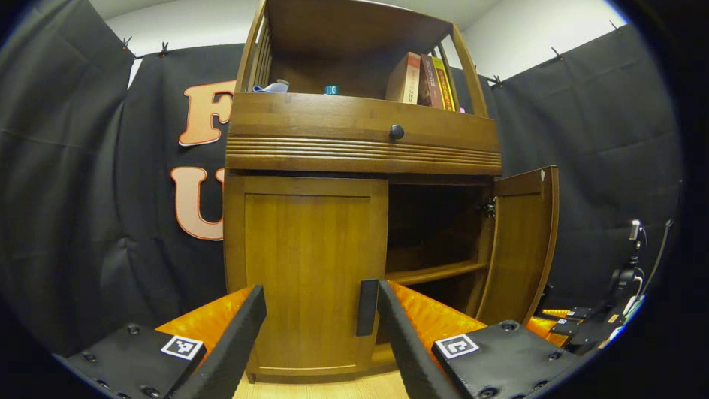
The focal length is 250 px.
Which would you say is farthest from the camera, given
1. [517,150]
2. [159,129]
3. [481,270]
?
[517,150]

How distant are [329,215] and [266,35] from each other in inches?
24.62

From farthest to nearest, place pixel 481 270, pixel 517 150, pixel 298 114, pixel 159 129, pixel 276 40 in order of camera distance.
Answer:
pixel 517 150
pixel 159 129
pixel 276 40
pixel 481 270
pixel 298 114

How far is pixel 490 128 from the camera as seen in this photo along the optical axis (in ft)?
1.543

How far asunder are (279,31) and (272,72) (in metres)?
0.194

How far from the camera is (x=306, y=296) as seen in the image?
39.0cm

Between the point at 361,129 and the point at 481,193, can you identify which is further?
the point at 481,193

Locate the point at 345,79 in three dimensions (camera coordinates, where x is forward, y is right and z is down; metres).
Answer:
(0.789, -0.022, -0.504)

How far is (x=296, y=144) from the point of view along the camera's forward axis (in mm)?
368

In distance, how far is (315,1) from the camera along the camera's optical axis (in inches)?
17.92

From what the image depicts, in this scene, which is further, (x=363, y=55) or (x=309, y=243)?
(x=363, y=55)

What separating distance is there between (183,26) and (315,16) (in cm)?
100.1

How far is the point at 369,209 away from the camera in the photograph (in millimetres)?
418

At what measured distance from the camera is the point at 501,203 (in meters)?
0.462

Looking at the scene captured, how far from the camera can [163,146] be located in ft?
2.424

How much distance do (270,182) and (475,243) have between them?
49.1cm

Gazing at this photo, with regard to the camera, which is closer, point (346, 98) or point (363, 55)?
point (346, 98)

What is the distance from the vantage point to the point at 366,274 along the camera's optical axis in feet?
1.368

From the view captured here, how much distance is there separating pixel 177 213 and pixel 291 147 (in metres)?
0.732

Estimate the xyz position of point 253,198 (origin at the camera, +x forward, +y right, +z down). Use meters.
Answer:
(0.365, -0.163, 0.001)

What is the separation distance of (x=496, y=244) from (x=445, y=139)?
288 millimetres

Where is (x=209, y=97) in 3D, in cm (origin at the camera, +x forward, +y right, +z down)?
(76.9, -58.9, -47.2)

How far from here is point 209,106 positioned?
2.522 feet
